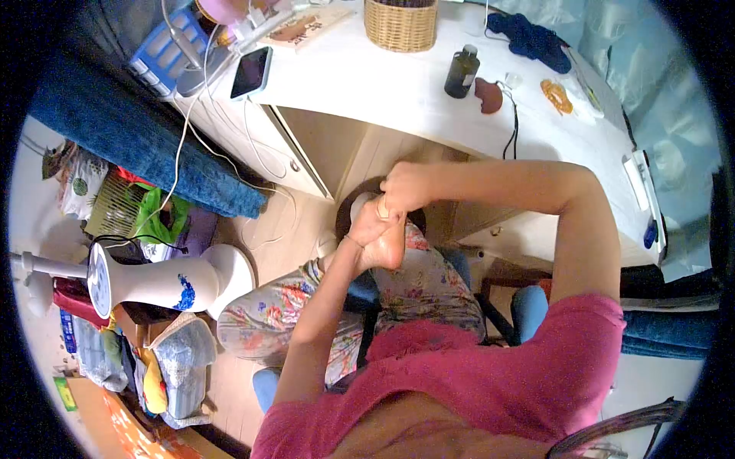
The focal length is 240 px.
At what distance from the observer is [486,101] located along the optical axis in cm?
34.1

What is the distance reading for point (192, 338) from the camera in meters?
0.814

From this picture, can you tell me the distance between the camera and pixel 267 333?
41.2 cm

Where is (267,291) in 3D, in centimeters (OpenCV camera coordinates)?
(-21.0, 13.2, 43.7)

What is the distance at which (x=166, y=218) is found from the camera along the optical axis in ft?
2.316

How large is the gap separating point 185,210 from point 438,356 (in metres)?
1.109

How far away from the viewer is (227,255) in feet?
3.471

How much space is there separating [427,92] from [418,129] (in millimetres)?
84

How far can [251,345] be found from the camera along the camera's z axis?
38.8 centimetres

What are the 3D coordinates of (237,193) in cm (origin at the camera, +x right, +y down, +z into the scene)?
(-54.5, -13.9, 85.5)

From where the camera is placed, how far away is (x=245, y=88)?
359 mm

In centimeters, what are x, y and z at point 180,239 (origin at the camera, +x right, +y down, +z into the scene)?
(-85.9, 6.0, 81.2)

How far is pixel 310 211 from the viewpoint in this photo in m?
1.125

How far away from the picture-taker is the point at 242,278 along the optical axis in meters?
1.016
